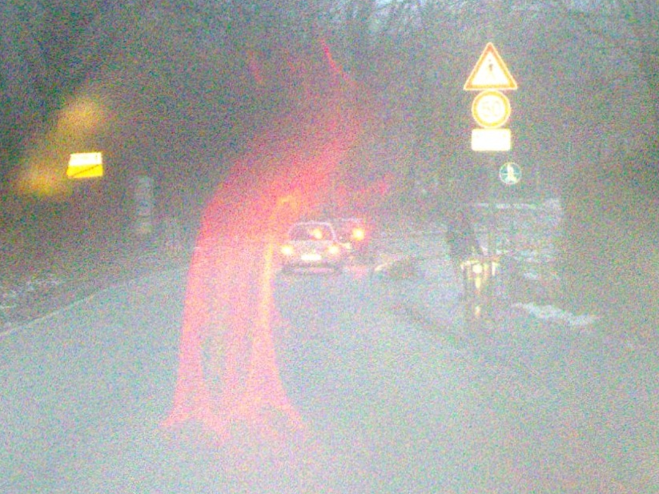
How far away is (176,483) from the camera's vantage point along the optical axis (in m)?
16.2

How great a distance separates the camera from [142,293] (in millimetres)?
67824

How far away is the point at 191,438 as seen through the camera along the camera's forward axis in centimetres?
1926

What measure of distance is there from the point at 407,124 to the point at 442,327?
10.5 feet

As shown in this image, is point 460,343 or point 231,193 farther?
point 231,193

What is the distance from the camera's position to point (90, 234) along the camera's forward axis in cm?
6784

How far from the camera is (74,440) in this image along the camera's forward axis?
62.6 feet

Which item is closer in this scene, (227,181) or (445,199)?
(445,199)

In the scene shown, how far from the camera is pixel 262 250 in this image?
68131mm

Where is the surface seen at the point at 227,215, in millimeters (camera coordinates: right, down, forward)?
(-2510, -765, 67866)

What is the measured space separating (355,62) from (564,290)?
4.83 meters

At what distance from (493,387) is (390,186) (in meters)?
3.54

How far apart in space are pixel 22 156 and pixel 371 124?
23564 millimetres

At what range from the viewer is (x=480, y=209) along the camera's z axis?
43.0 metres

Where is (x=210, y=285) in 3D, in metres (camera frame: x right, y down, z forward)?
(-2.94, 0.94, 68.16)

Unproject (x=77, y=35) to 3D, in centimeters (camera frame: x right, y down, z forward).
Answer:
(-597, -498, 6515)

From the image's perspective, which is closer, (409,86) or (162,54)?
(409,86)

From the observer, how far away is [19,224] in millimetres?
63865

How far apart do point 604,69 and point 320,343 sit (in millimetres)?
6176

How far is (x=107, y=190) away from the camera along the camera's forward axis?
6785 cm

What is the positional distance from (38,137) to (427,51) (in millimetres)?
23788
